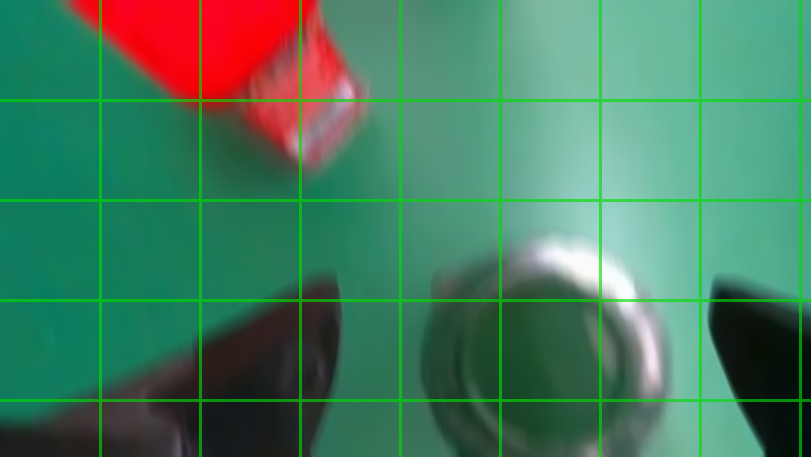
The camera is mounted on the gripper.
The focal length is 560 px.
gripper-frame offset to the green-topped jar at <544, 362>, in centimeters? Right by 0.1 cm, down by 0.6 cm and back by 1.1 cm.
